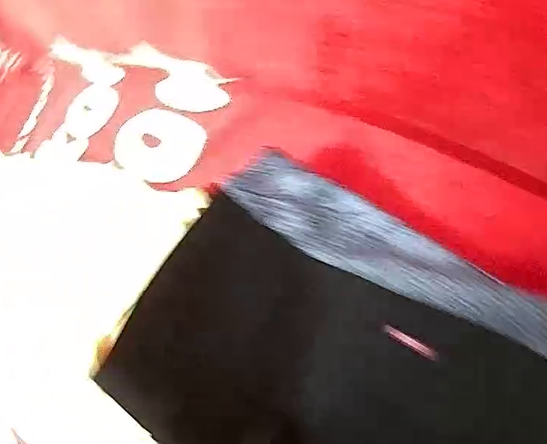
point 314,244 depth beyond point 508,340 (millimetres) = 64
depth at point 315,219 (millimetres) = 275
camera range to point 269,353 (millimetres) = 251
